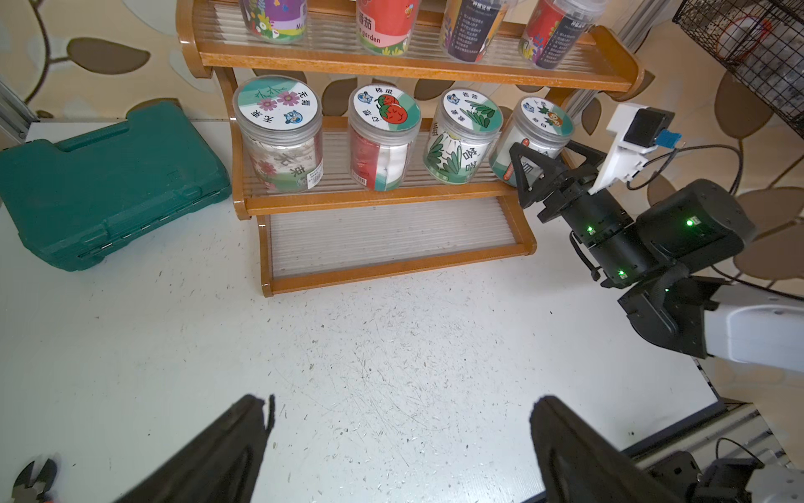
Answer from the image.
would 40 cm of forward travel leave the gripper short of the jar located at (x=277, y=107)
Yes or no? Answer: No.
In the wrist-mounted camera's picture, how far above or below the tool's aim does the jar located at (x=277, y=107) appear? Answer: Up by 8.1 cm.
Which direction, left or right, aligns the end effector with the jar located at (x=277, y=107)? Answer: Left.
